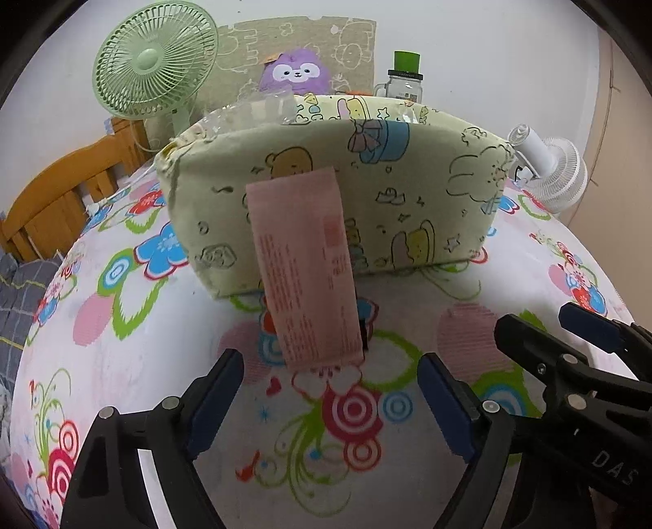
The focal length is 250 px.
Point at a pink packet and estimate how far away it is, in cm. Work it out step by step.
Pixel: (306, 269)
Edges: (262, 280), (351, 264)
Apparent span = √((351 − 262)² + (280 − 264)²) = 90 px
Physical span ≈ 3.8 cm
Depth = focal length × physical span ÷ apparent span = 250 × 3.8 ÷ 90 = 10.6 cm
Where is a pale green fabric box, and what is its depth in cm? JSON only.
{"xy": [408, 195], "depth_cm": 11.6}
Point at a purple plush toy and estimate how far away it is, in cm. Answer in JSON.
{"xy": [296, 73], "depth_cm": 34.2}
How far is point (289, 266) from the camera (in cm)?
10.3
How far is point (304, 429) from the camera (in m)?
0.10
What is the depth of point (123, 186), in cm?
31.7
